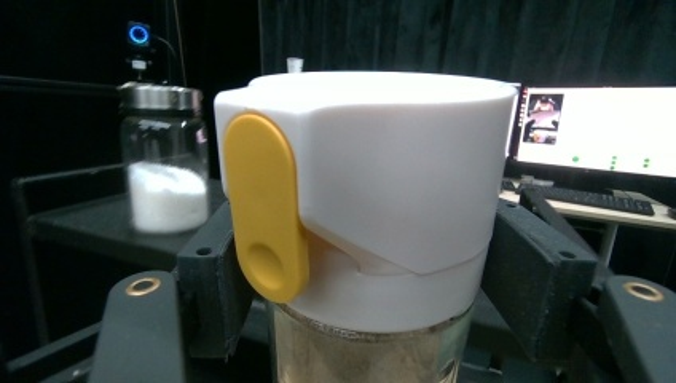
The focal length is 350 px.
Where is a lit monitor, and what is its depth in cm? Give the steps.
Location: (598, 126)
Opposite edges: (595, 88), (595, 168)
Apparent size = 168 - 88 = 80 px
Actual size: about 35.8 cm
Depth = focal length * actual size / apparent size = 350 * 35.8 / 80 = 156.6 cm
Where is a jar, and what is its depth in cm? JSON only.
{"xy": [375, 198], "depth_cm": 5.8}
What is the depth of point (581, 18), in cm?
174.8
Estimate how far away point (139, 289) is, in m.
0.066
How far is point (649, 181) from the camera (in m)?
1.545
